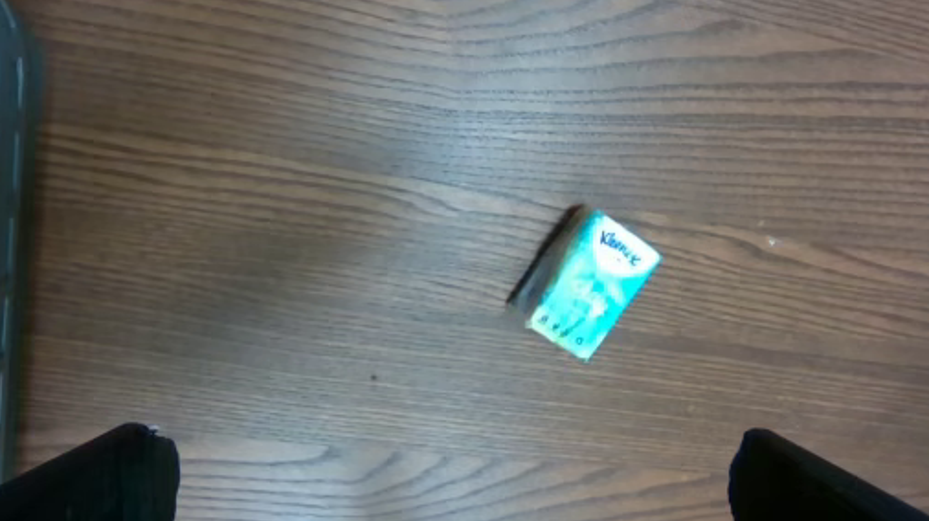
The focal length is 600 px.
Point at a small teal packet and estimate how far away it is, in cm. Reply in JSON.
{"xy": [586, 277], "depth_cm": 32.4}
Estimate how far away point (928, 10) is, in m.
0.358
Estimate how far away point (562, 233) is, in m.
0.345
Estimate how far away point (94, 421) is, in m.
0.326
